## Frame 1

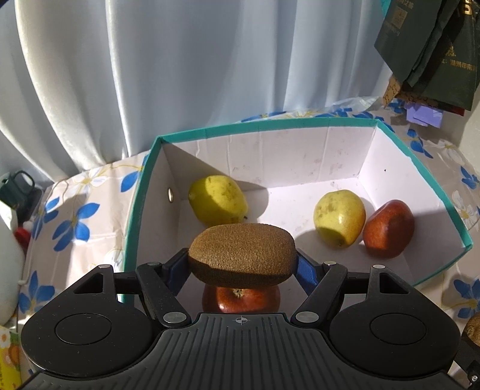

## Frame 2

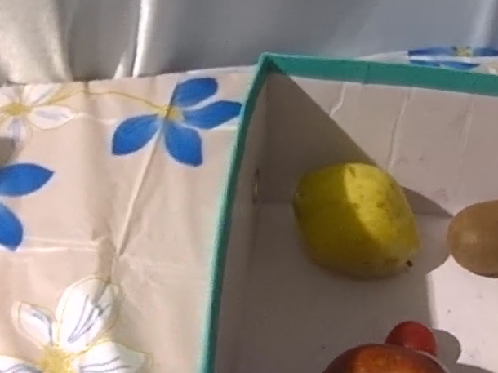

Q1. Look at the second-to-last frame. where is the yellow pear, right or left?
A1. right

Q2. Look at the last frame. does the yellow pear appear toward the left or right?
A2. right

